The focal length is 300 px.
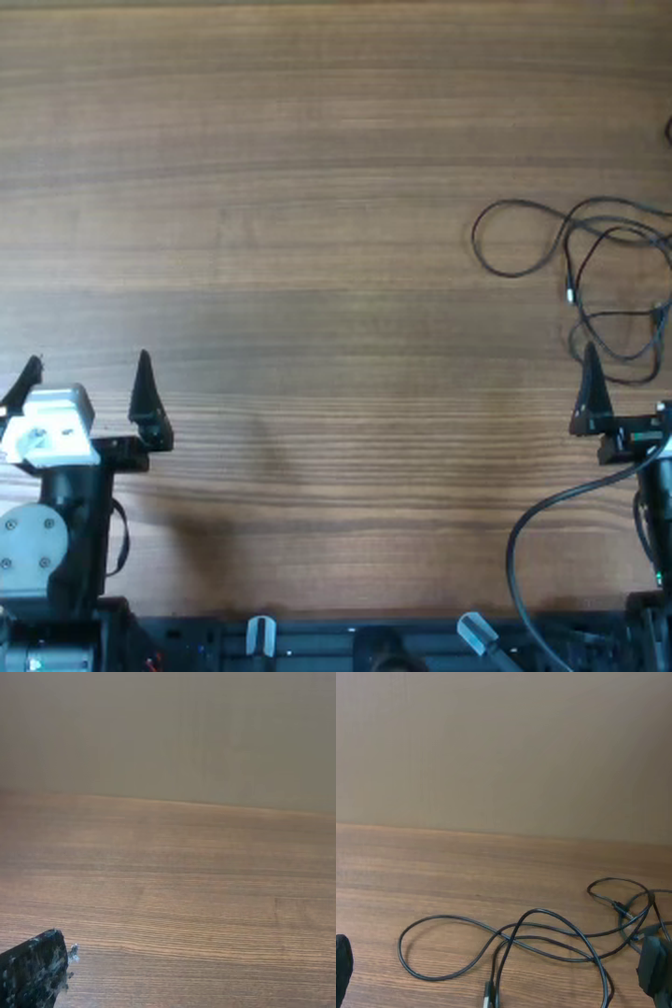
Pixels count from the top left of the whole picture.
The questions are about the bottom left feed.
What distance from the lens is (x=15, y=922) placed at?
0.344 meters

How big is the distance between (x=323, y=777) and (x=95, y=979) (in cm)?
51.6

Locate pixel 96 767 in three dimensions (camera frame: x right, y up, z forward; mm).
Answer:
(-137, 143, 626)

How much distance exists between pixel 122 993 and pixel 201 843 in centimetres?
26.2

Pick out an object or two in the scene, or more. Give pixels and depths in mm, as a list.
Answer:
- plain beige wall [214,736]: 552 mm

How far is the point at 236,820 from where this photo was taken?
550mm

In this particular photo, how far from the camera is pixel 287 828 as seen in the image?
524 mm

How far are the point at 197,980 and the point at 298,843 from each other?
30.5 centimetres

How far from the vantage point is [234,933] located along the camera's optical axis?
31.8cm

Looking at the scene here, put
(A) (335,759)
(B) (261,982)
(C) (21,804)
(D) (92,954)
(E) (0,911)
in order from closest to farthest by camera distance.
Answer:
(B) (261,982) → (D) (92,954) → (E) (0,911) → (A) (335,759) → (C) (21,804)

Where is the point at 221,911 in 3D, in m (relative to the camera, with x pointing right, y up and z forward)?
(0.063, -0.083, 0.347)

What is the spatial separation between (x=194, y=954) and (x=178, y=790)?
0.386 m

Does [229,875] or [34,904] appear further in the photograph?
[229,875]

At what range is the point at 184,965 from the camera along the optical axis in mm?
287

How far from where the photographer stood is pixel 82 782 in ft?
2.123

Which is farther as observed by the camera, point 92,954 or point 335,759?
point 335,759

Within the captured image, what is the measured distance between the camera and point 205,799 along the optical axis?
2.026 ft

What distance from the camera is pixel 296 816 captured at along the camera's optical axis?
1.859ft
